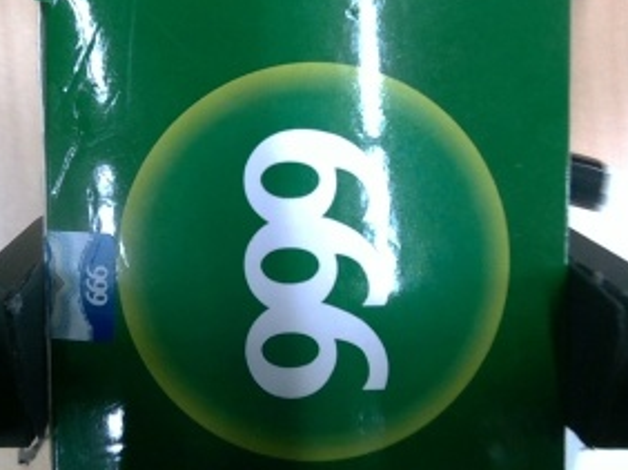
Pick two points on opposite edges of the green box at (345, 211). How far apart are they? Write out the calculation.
Physical span ≈ 7.7 cm
Edge pixels: (47, 211), (564, 211)
Apparent span = 564 - 47 = 517 px
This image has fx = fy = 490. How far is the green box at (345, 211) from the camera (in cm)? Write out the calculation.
Distance from the camera = focal length * physical span / apparent span = 490 * 7.7 / 517 = 7.3 cm
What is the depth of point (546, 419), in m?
0.074
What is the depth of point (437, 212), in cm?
7.1
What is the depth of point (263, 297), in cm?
7.1
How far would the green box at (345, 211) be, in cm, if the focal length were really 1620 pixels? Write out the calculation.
Distance from the camera = focal length * physical span / apparent span = 1620 * 7.7 / 517 = 24.1 cm
